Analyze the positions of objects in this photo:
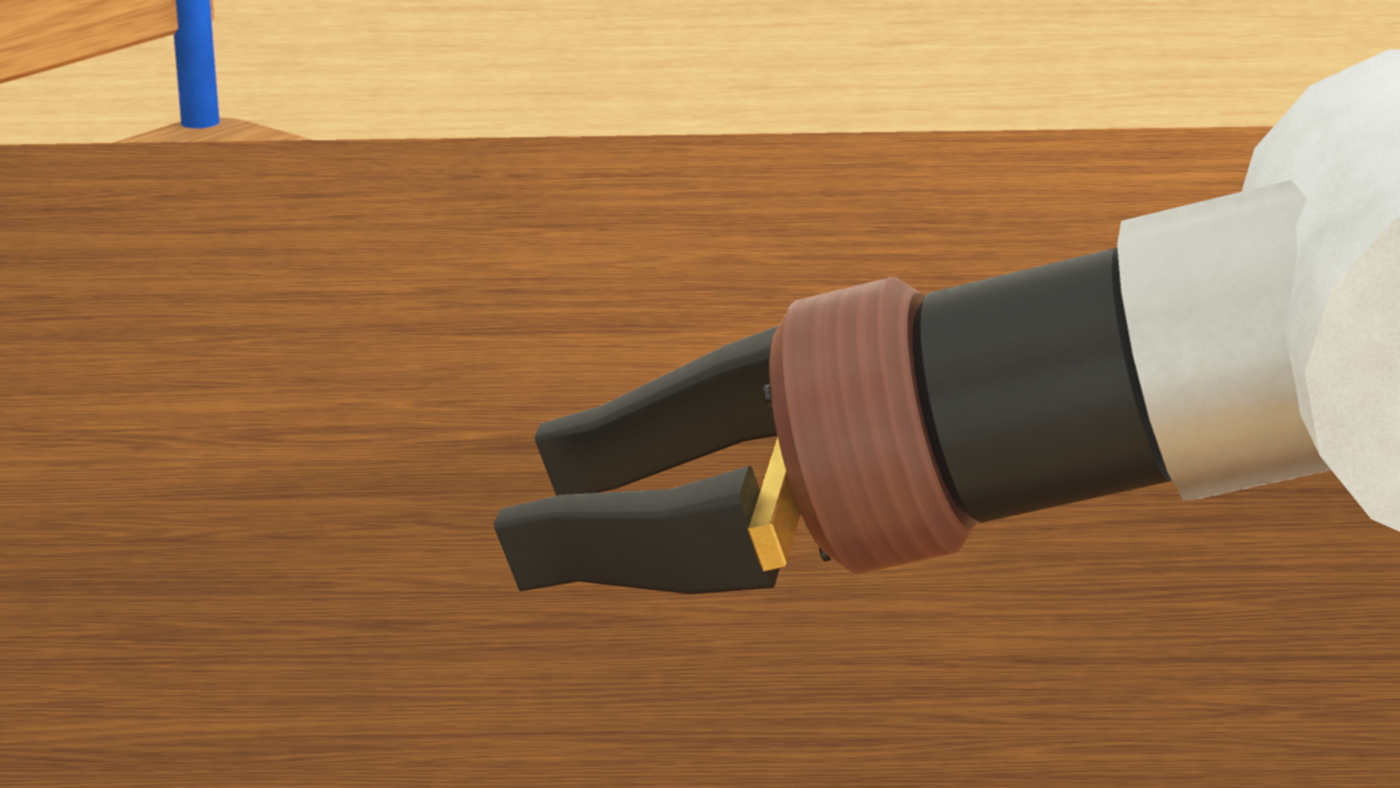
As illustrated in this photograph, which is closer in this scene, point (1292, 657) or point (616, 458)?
point (616, 458)

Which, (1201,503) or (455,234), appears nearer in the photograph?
(1201,503)

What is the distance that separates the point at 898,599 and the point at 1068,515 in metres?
0.096

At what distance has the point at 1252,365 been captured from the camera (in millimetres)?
708

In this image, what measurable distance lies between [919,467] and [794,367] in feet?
0.121

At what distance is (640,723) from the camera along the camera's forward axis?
3.464 feet

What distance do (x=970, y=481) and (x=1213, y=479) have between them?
0.180ft

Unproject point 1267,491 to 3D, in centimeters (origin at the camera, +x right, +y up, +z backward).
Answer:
(21.4, -3.7, -121.6)

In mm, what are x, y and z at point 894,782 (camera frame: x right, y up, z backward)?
(61, -122, -1016)

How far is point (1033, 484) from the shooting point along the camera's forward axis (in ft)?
2.420

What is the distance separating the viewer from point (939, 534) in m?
0.745

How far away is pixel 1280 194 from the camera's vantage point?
72.5 cm

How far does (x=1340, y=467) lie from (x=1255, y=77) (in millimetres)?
3341

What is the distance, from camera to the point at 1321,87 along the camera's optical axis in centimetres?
75.3

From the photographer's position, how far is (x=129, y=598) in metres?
1.150

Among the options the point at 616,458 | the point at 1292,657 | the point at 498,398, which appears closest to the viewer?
the point at 616,458

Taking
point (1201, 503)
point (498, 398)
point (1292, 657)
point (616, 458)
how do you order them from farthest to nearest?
point (498, 398)
point (1201, 503)
point (1292, 657)
point (616, 458)

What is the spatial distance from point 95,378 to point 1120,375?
28.04 inches

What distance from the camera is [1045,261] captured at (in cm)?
145.2

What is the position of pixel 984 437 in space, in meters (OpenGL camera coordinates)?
(0.064, -0.010, -0.732)

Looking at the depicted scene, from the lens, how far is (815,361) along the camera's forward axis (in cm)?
74.0

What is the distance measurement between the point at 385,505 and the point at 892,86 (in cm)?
279.3

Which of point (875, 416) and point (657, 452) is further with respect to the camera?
point (657, 452)
